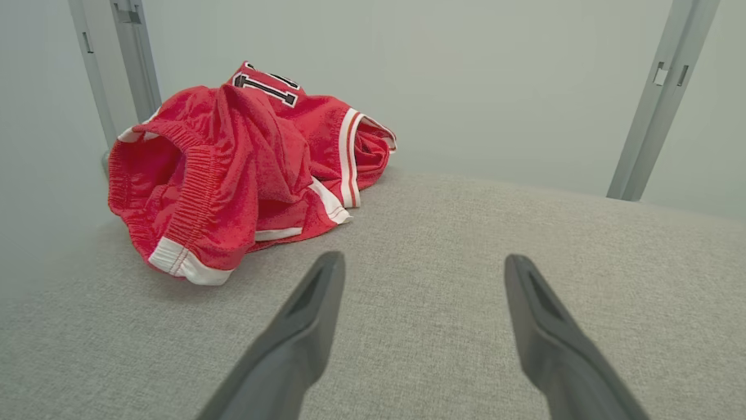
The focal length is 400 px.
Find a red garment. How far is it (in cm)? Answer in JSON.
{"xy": [240, 176], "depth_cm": 26.6}
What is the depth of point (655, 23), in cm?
64.2
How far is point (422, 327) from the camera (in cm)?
26.3
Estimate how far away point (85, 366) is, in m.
0.227
